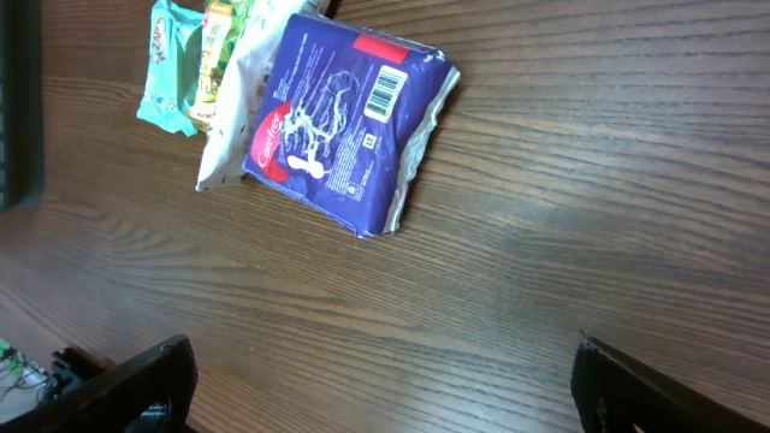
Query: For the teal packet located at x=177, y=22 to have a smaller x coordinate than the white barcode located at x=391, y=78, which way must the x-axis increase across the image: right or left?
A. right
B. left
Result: A
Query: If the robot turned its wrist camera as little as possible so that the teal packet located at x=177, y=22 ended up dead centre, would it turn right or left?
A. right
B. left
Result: B
